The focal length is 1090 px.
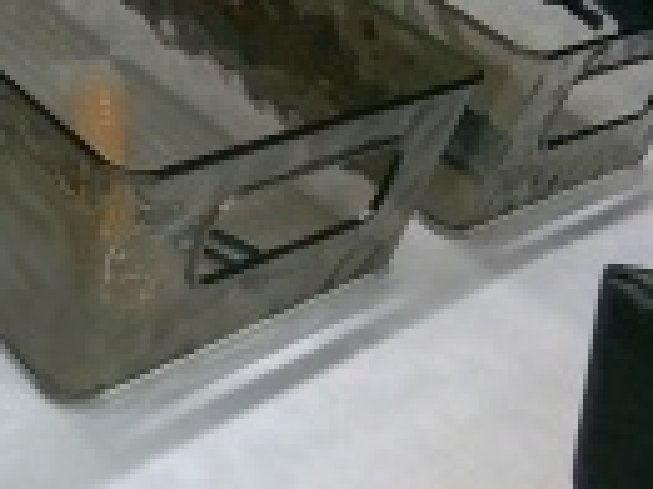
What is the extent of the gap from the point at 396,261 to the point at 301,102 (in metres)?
0.066

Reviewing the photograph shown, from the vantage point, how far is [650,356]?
0.096 m

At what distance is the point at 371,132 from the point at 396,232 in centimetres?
6.7

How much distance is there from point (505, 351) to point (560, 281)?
0.057m

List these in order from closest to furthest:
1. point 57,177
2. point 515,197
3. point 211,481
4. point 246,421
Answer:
point 57,177 → point 211,481 → point 246,421 → point 515,197

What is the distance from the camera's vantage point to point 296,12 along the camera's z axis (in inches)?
15.30

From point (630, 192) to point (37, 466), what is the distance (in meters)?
0.312

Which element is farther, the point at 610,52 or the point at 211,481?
the point at 610,52

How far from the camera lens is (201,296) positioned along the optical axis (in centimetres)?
30.0

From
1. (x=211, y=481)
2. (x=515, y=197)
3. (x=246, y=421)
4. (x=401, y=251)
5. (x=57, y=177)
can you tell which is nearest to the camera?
(x=57, y=177)

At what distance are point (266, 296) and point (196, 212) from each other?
0.225 ft

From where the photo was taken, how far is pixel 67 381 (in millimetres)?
280

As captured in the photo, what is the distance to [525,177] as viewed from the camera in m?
0.432

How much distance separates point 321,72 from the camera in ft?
1.277

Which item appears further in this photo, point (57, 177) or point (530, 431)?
point (530, 431)

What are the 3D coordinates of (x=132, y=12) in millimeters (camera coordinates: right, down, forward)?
(-81, -96, 443)

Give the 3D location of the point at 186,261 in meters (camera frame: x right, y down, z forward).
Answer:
(-0.037, 0.004, 0.281)

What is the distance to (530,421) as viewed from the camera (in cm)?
34.5

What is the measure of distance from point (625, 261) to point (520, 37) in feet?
0.481

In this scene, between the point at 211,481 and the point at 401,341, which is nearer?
the point at 211,481

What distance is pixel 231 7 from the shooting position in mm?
407

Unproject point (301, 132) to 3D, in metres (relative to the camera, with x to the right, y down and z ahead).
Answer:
(-0.008, -0.029, 0.285)

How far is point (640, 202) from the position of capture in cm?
48.8
